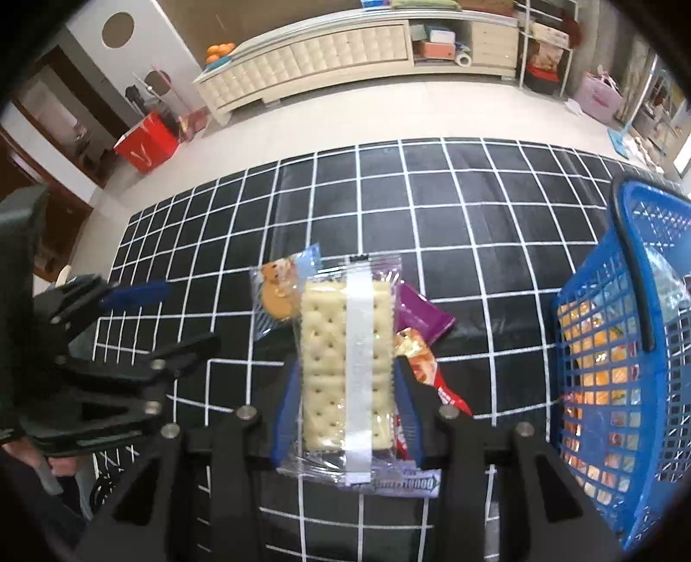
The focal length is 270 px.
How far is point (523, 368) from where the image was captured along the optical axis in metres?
0.169

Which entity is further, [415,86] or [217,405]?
[415,86]

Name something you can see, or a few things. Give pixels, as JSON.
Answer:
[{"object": "blue basket", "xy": [622, 346]}]

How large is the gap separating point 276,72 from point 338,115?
454 mm

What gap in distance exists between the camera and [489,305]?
7.58 inches

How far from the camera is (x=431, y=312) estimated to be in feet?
0.654

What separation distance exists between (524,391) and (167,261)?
42.4 cm

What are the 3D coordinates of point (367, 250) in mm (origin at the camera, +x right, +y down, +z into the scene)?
(18, -37, 234)

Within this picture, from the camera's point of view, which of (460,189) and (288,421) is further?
(460,189)

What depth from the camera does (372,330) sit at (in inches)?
4.53

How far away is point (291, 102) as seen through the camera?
1.122 m

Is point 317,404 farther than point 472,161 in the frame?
No

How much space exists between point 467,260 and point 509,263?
4.1 centimetres

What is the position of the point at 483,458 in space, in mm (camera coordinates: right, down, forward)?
(36, 44, 53)

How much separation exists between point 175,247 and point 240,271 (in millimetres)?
137

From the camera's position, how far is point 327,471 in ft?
0.351

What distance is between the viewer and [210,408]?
0.709 feet

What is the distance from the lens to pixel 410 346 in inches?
7.31
